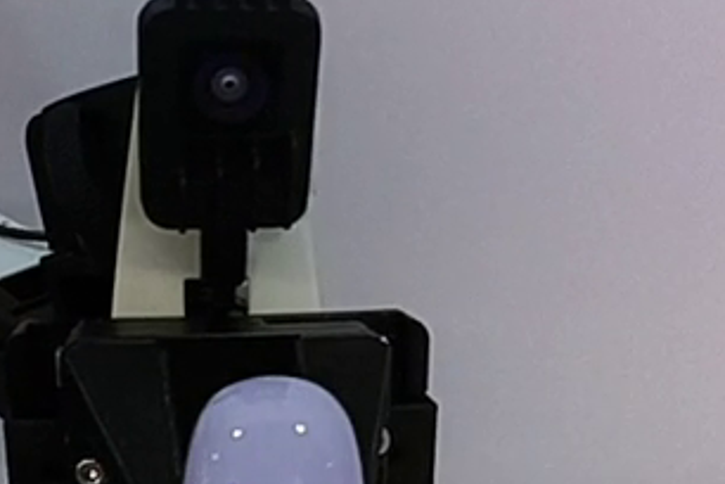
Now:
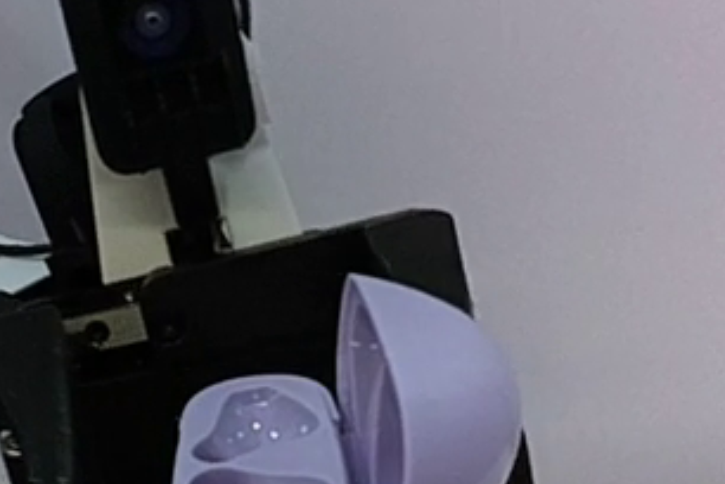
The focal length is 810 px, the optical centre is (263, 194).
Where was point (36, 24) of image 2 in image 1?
out of view
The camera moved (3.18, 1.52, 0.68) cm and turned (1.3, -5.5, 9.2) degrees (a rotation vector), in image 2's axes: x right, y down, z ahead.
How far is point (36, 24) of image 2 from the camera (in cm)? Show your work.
Match in image 1: out of view, so can't triangulate
Estimated depth: about 57.3 cm
